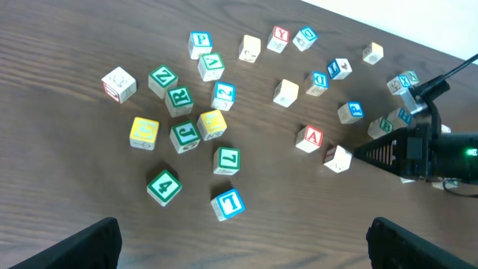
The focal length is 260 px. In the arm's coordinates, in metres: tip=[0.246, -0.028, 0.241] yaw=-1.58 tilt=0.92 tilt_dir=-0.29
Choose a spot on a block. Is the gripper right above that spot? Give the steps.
Block: pixel (118, 82)
Going straight down, the gripper lands at: (170, 248)
Error right in the picture ≈ -0.093 m
Error up in the picture ≈ 0.198 m
Picture right, in the arm's axes = (cos(yaw), sin(yaw)) = (cos(-1.58), sin(-1.58)) = (-0.009, -1.000)
Picture up, in the arm's axes = (-sin(yaw), cos(yaw)) = (1.000, -0.009)
Move = error right × picture right + error up × picture up = -0.093 × (-0.009, -1.000) + 0.198 × (1.000, -0.009) = (0.199, 0.091) m
Target = tip + move = (0.246, -0.028) + (0.199, 0.091) = (0.445, 0.063) m
Length of the move = √(0.199² + 0.091²) = 0.219 m
Lined up (within 0.02 m)? 0.219 ≥ 0.02, so no
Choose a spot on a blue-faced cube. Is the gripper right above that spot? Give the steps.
Blue-faced cube: pixel (223, 91)
Going straight down, the gripper lands at: (170, 248)
Error right in the picture ≈ 0.049 m
Error up in the picture ≈ 0.216 m
Picture right, in the arm's axes = (cos(yaw), sin(yaw)) = (cos(-1.58), sin(-1.58)) = (-0.009, -1.000)
Picture up, in the arm's axes = (-sin(yaw), cos(yaw)) = (1.000, -0.009)
Move = error right × picture right + error up × picture up = 0.049 × (-0.009, -1.000) + 0.216 × (1.000, -0.009) = (0.216, -0.051) m
Target = tip + move = (0.246, -0.028) + (0.216, -0.051) = (0.462, -0.079) m
Length of the move = √(0.216² + (-0.051)²) = 0.222 m
Lined up (within 0.02 m)? 0.222 ≥ 0.02, so no
